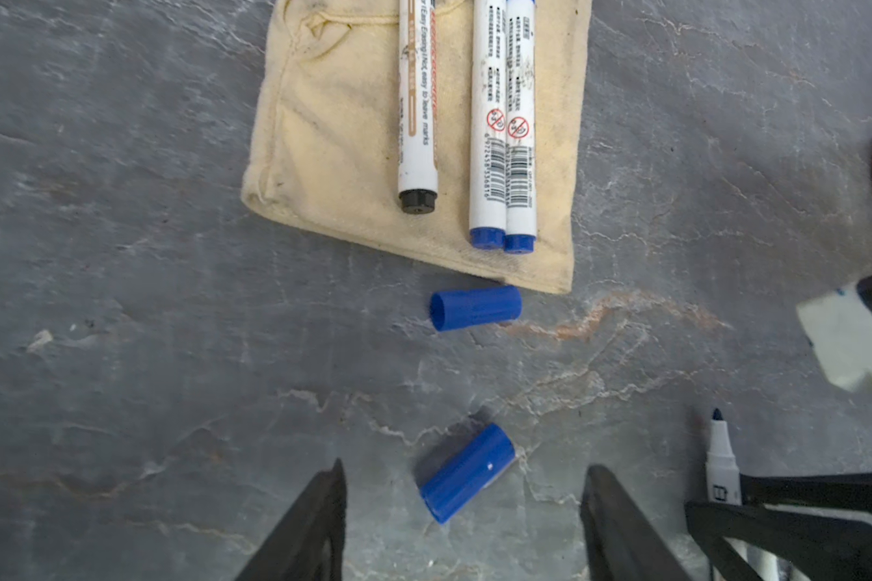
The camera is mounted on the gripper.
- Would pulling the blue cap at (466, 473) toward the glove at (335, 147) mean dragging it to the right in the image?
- no
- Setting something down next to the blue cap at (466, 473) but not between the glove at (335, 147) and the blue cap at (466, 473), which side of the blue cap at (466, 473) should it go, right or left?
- right
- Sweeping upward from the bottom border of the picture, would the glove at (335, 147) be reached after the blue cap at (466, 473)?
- yes
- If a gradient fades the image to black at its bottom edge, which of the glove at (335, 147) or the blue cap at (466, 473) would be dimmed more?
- the blue cap
